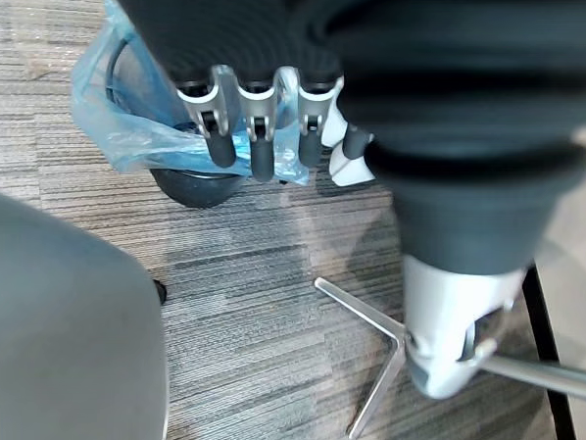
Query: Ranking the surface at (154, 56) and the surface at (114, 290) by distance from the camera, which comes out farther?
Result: The surface at (114, 290) lies farther out.
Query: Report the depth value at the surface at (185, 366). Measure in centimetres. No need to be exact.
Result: 52 cm or so.
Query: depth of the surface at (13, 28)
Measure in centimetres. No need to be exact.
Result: The surface at (13, 28) sits about 53 cm away.
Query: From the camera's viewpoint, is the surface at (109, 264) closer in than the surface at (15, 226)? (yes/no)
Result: No
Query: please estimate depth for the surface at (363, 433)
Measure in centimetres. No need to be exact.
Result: About 61 cm.
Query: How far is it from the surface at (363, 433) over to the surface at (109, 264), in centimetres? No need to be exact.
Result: Just about 67 cm.
